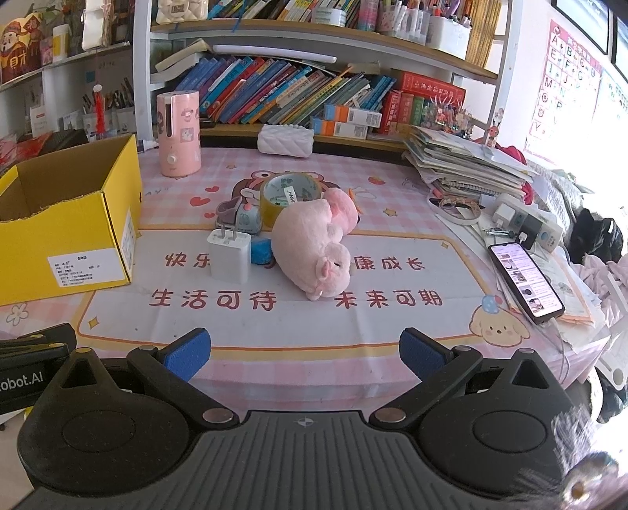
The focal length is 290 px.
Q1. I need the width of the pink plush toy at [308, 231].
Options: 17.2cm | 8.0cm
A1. 8.0cm

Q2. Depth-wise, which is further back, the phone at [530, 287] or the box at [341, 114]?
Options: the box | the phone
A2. the box

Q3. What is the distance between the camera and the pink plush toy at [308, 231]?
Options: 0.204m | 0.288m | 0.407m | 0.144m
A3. 0.288m

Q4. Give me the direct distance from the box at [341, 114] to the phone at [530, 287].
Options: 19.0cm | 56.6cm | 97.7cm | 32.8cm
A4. 56.6cm

